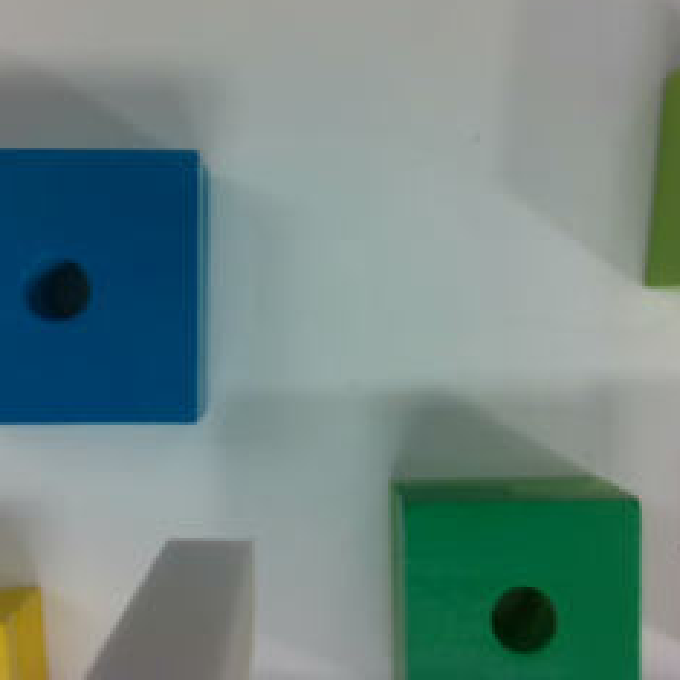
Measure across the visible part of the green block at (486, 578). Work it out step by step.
True size ≈ 6.0 cm
Edge pixels: (394, 578), (638, 578)
Apparent size = 638 - 394 = 244 px
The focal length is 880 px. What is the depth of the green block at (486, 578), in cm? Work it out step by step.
Depth = focal length × true size / apparent size = 880 × 6.0 / 244 = 21.6 cm
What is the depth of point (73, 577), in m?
0.253
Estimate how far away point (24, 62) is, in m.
0.248
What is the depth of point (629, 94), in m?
0.250
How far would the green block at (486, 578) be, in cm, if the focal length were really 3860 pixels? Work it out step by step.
Depth = focal length × true size / apparent size = 3860 × 6.0 / 244 = 94.9 cm
